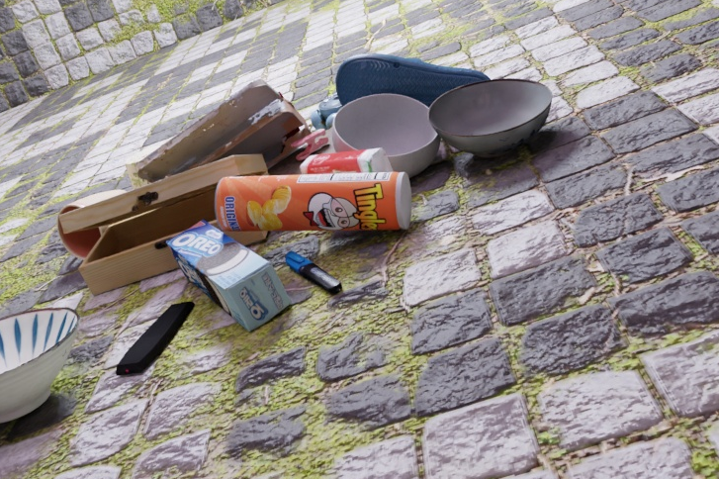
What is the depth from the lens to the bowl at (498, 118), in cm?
108.2
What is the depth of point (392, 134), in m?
1.104
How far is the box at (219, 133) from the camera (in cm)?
124.6
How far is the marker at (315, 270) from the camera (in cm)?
95.7
